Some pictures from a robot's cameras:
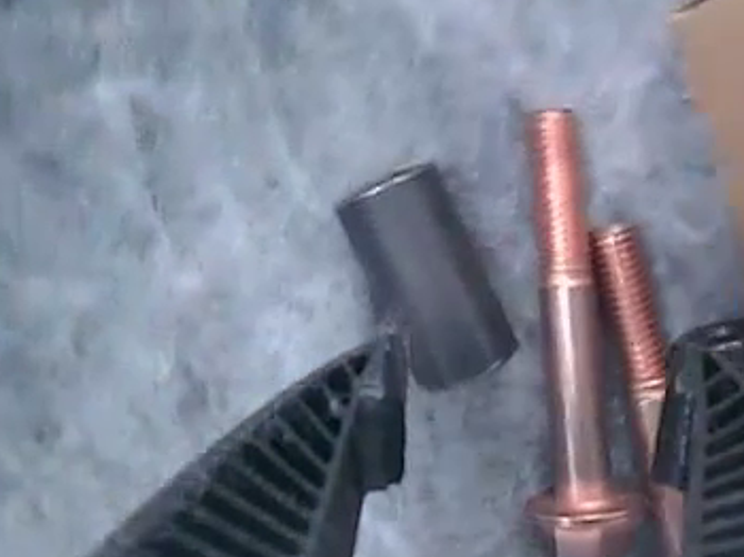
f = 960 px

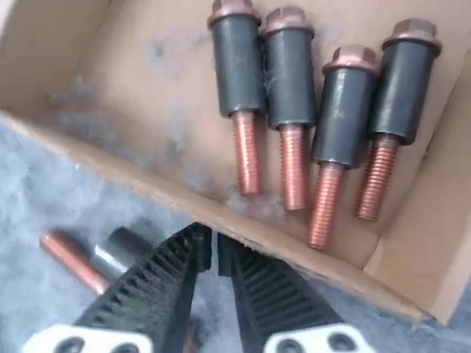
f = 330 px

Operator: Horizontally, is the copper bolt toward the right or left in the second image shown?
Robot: right
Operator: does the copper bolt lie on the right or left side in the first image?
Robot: right
